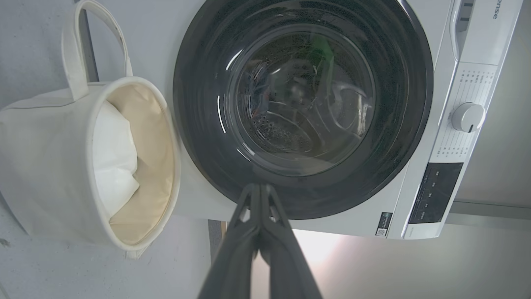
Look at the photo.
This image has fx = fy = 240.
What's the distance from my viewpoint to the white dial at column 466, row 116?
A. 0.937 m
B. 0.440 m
B. 0.440 m
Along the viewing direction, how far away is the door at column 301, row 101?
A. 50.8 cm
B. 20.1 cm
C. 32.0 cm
A. 50.8 cm
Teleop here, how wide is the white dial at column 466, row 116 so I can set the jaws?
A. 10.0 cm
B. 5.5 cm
B. 5.5 cm
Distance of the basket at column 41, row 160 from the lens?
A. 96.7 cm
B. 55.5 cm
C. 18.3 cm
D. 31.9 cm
D. 31.9 cm
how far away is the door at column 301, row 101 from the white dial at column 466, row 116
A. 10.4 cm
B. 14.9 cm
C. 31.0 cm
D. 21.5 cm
C. 31.0 cm
